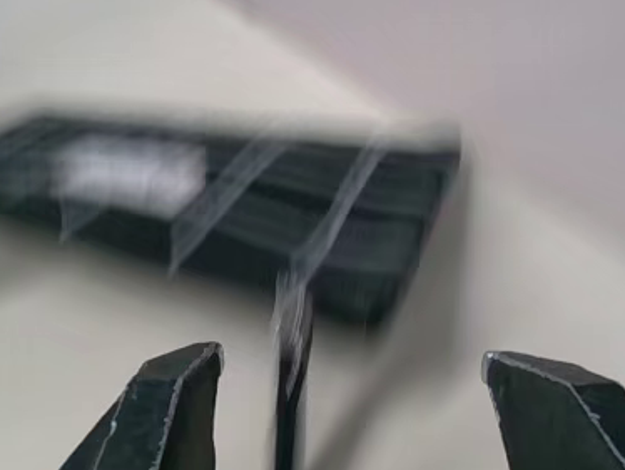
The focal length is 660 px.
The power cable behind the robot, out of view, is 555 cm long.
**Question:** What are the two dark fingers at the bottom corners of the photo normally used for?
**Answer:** They are normally used for gripping and picking up objects.

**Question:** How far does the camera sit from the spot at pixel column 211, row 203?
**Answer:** about 21.4 centimetres

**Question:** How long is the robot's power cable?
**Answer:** 555 cm

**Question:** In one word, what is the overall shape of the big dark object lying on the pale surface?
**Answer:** Rectangular

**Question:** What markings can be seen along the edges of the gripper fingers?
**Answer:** The dark fingers have pale, worn-looking lines along their edges.

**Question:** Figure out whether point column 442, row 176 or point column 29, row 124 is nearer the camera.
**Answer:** point column 442, row 176

